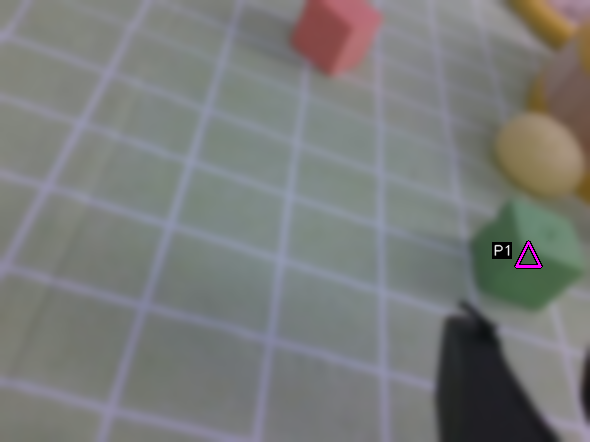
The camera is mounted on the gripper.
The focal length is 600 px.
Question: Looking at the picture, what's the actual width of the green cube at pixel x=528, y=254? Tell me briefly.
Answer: Approximately 2.1 inches.

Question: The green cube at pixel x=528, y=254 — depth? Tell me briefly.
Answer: Somewhere near 10.7 inches.

